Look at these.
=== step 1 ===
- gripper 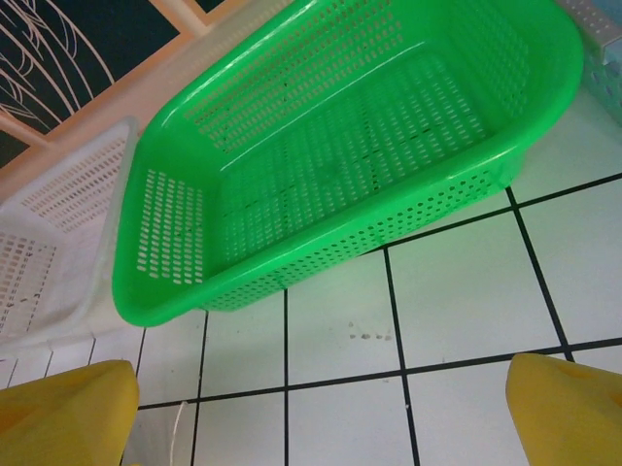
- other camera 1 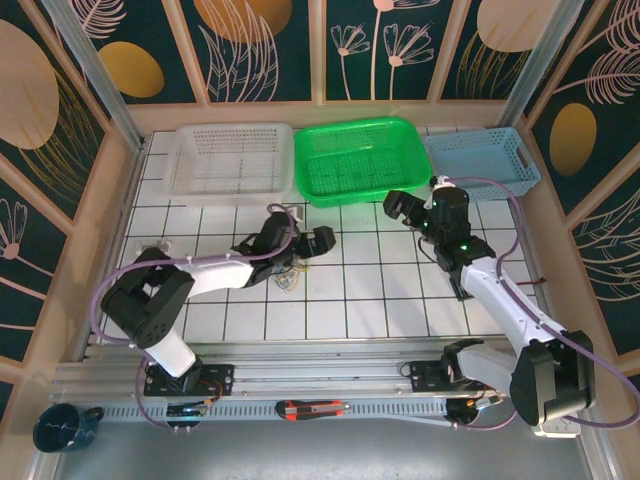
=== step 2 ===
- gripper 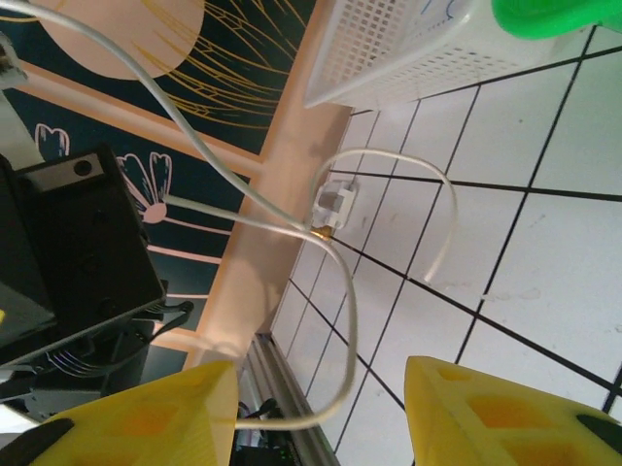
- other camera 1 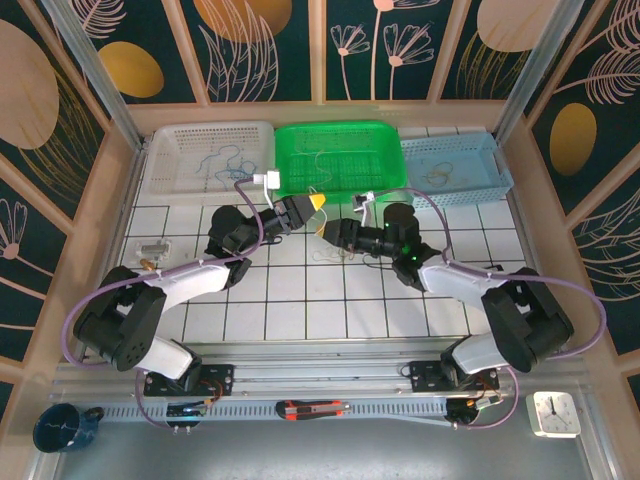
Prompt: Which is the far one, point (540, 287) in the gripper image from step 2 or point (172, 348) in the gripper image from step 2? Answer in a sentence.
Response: Point (172, 348) in the gripper image from step 2 lies farther out.

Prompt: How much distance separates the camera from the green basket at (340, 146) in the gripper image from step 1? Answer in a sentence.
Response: The camera is 38.6 cm from the green basket at (340, 146) in the gripper image from step 1.

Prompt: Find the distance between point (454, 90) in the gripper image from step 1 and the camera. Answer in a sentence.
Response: I'd estimate 33.7 cm.

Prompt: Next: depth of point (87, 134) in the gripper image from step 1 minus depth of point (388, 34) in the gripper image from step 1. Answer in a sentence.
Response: It's 21.9 cm farther away.

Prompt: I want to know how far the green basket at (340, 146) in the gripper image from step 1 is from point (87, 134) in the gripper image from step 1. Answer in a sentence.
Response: I get 43.8 cm.

